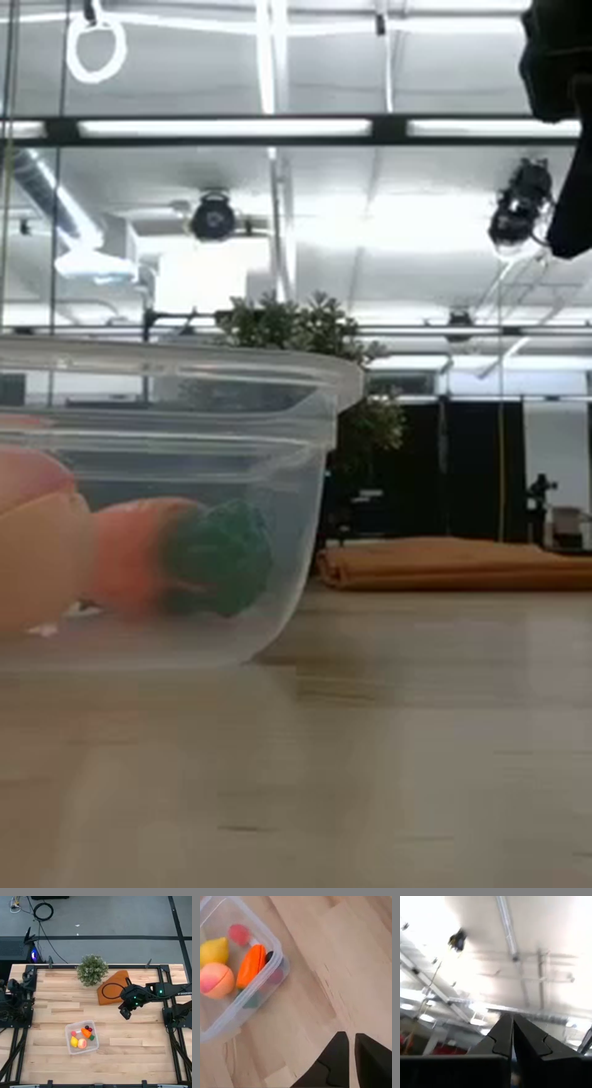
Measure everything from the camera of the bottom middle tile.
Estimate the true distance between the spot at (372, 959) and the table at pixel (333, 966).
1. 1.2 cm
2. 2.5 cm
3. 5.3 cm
3
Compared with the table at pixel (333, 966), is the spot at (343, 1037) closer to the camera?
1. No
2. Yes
2
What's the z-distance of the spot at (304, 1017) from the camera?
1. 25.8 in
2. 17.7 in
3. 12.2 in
3
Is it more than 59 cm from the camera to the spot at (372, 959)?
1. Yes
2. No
2
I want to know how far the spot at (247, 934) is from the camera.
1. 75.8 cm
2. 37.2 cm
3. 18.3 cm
2
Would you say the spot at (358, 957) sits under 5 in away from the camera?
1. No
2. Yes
1
